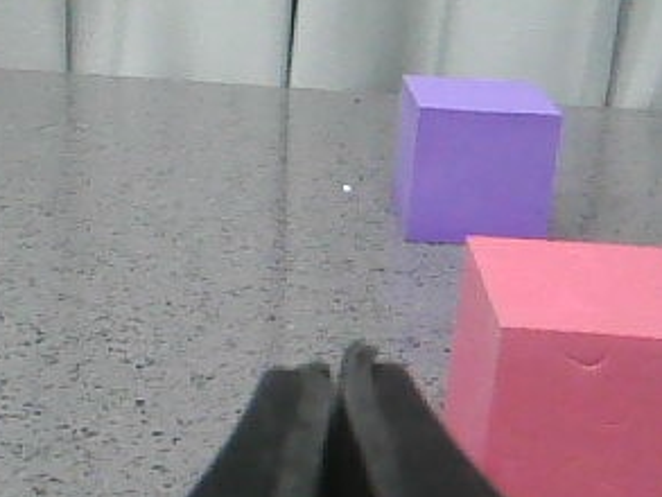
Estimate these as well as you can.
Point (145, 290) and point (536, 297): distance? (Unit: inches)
About 7.0 inches apart.
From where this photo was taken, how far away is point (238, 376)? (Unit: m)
0.353 meters.
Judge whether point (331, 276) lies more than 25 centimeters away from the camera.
Yes
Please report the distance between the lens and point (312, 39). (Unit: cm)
70.9 centimeters from the camera.
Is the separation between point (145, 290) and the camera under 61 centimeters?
Yes
